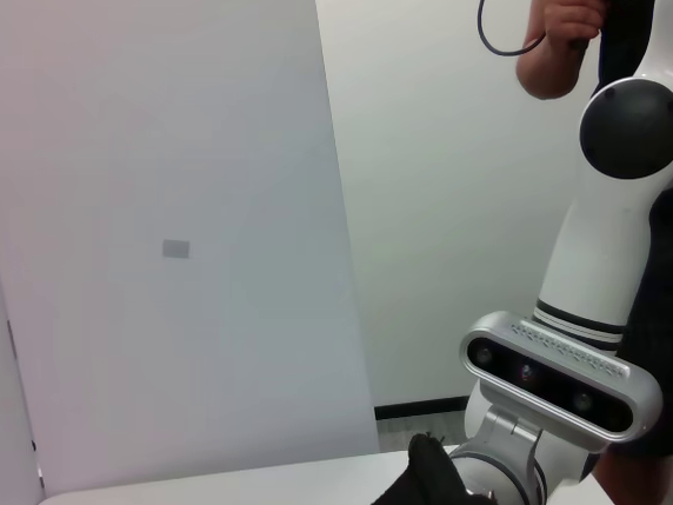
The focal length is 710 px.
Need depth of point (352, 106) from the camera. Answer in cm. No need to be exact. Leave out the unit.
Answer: 252
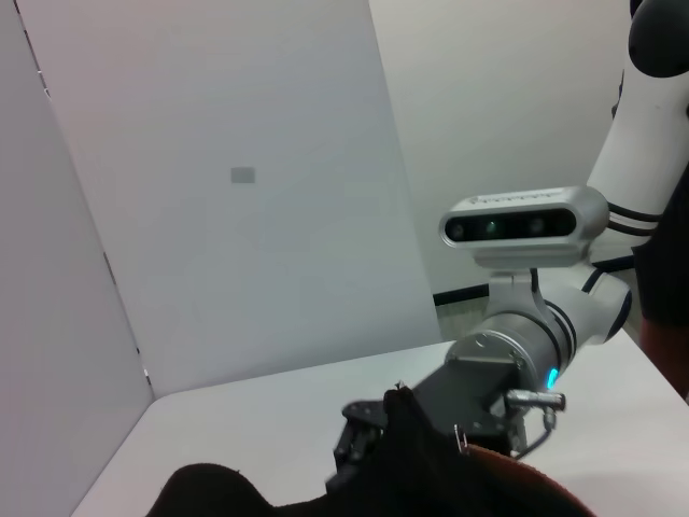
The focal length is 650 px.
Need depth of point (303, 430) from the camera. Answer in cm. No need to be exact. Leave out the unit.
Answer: 71
